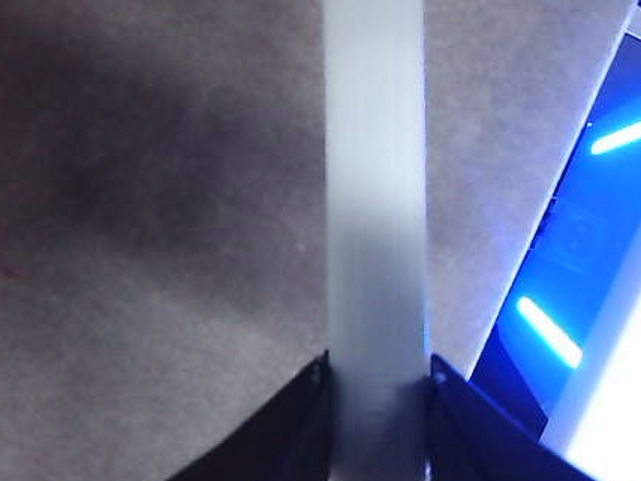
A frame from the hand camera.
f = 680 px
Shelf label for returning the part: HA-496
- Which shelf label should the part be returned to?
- HA-496
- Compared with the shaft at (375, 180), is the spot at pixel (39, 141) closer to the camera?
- no
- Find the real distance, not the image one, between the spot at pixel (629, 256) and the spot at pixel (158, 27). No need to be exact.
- roughly 0.18 m
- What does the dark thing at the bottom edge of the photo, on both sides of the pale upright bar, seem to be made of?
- Black plastic or rubber
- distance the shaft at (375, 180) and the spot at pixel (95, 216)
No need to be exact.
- roughly 0.13 m
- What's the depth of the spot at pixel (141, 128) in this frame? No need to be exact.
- roughly 0.22 m
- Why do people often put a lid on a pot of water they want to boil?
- A lid traps heat, so the water boils sooner.
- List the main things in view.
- Pale bar, black gripper parts, grey surface, glowing blue-white strips
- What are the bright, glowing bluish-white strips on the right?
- Lights or their reflections
